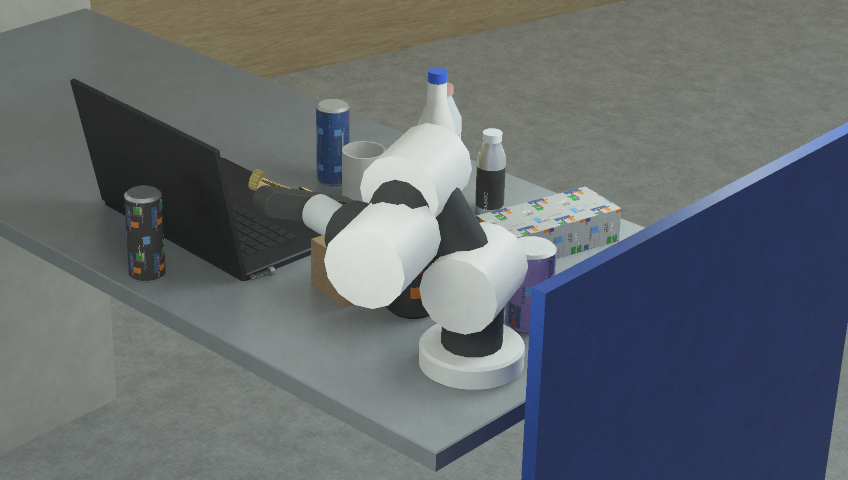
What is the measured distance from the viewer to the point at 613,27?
630.8cm

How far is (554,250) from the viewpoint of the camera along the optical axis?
243.4cm

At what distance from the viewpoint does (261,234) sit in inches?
106.27

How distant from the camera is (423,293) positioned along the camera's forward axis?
7.561 ft

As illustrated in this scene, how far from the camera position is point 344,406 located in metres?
2.300

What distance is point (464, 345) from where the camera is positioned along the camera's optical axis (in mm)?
2335

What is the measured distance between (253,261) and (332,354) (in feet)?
0.901

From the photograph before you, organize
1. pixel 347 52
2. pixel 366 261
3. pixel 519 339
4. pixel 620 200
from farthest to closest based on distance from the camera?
pixel 347 52 > pixel 620 200 > pixel 519 339 > pixel 366 261

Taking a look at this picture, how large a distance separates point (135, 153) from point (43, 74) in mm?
729

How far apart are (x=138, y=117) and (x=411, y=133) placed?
0.478 m

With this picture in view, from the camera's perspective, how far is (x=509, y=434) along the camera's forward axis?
395.2 centimetres

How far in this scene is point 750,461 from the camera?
8.173 feet

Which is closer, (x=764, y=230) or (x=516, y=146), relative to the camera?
(x=764, y=230)

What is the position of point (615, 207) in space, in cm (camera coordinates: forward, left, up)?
(270.7, -29.0, 4.9)

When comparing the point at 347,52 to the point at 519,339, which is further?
the point at 347,52

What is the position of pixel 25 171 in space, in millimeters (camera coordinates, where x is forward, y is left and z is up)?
(2912, 649, 112)

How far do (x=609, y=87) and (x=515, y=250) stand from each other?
3.534m
